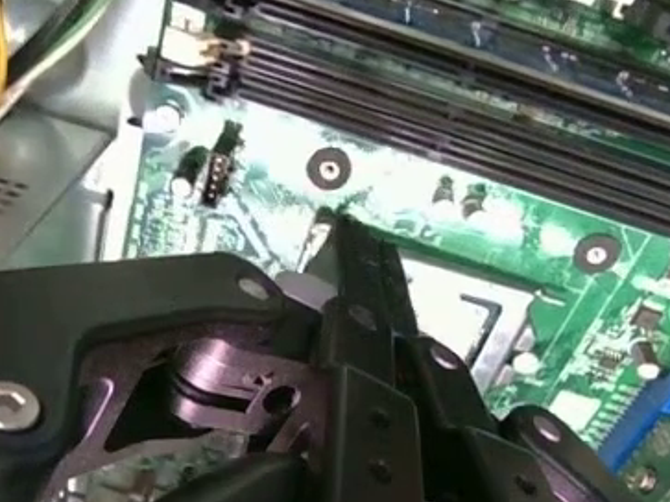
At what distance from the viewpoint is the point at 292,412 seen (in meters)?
0.108

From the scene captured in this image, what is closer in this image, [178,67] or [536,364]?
[178,67]

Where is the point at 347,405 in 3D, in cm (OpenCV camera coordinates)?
(0.2, 2.0, 9.3)

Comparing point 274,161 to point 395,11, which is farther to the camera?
point 274,161

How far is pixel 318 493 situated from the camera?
0.255 ft

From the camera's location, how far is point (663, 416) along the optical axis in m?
0.208

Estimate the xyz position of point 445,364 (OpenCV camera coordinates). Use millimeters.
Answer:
(19, 20, 128)

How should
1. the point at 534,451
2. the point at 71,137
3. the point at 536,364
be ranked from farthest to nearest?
1. the point at 536,364
2. the point at 71,137
3. the point at 534,451

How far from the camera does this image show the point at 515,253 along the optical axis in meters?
0.202

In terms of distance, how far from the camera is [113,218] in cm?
21.4

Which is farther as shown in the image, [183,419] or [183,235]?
[183,235]

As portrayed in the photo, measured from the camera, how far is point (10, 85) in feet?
0.578

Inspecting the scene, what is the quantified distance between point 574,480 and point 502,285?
3.79 inches

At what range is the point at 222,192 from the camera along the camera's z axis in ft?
0.633

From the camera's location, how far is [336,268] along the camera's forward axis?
146 mm

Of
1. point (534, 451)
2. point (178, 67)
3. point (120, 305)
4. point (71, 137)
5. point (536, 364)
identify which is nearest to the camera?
point (120, 305)

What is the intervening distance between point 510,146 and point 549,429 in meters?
0.083

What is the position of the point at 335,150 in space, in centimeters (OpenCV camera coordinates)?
(0.0, -2.6, 19.1)

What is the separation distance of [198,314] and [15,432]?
3.8cm

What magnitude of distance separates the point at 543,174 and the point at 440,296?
4.3 centimetres

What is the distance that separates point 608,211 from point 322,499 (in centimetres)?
13.8

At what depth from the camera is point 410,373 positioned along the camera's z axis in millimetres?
123

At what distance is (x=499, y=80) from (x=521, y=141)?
0.017 m
